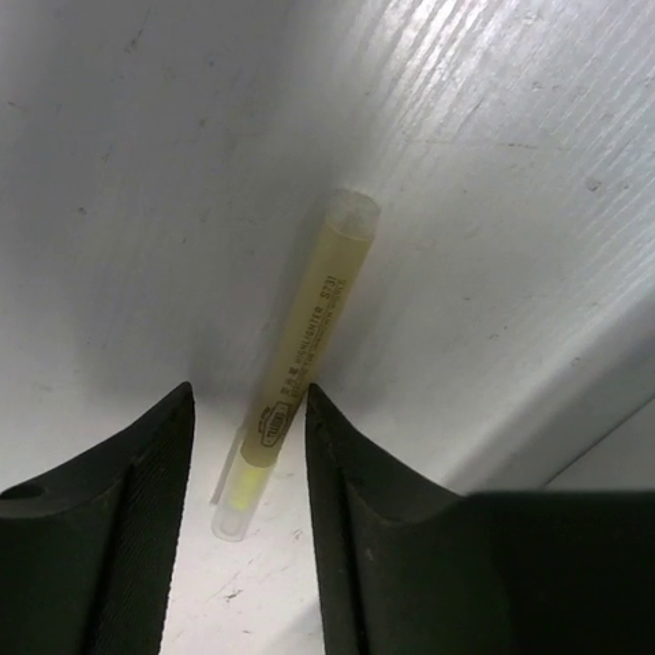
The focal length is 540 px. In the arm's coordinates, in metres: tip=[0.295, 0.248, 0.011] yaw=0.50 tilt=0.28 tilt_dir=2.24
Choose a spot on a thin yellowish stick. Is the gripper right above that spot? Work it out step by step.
Thin yellowish stick: pixel (298, 360)
Spot straight below the gripper: (247, 395)
Error right in the image ≈ 0.013 m
Error up in the image ≈ 0.019 m
Image right, in the arm's axes = (cos(yaw), sin(yaw)) = (cos(0.50), sin(0.50)) = (0.878, 0.479)
Image up, in the arm's axes = (-sin(yaw), cos(yaw)) = (-0.479, 0.878)
Move = error right × image right + error up × image up = 0.013 × (0.878, 0.479) + 0.019 × (-0.479, 0.878) = (0.002, 0.023) m
Target = tip + move = (0.295, 0.248) + (0.002, 0.023) = (0.297, 0.271) m
Distance to move = √(0.002² + 0.023²) = 0.023 m
Lined up (within 0.02 m)? 0.023 ≥ 0.02, so no
